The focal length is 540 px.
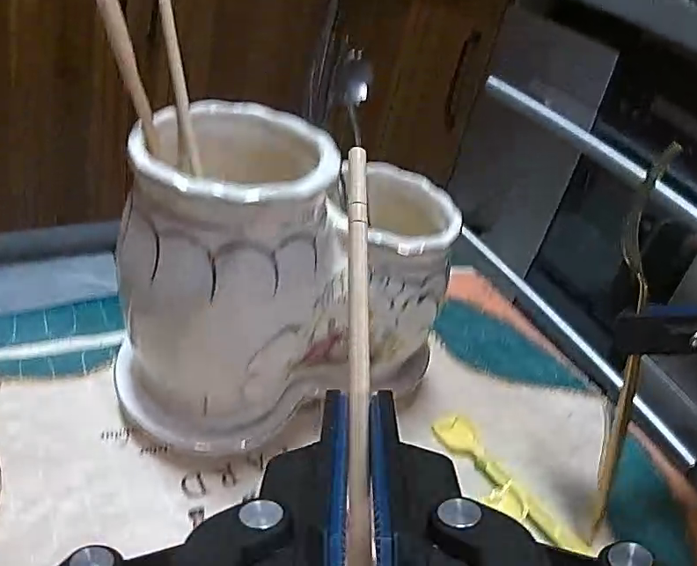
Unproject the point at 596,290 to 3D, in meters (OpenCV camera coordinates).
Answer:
(0.307, 0.010, 0.624)

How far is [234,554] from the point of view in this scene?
7.1 centimetres

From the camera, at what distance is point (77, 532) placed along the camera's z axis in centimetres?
20.6

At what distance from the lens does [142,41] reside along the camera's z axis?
0.906 meters

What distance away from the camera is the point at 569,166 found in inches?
24.74

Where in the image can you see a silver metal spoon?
(357,90)

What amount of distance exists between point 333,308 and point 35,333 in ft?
0.601

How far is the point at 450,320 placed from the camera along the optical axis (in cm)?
39.9

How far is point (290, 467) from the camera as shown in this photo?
95 millimetres

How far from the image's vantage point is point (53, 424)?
0.808 ft

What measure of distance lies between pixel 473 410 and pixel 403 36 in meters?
0.737

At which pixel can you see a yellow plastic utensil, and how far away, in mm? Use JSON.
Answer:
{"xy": [502, 486], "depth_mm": 282}

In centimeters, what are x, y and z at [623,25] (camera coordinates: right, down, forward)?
(32.1, -30.1, 52.4)

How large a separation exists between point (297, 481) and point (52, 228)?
116.5 centimetres

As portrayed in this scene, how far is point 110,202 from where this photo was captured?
1.090m

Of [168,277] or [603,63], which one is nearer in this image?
[168,277]

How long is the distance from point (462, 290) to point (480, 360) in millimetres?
77

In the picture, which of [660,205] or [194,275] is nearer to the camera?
[194,275]

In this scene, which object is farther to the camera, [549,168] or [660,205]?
[549,168]
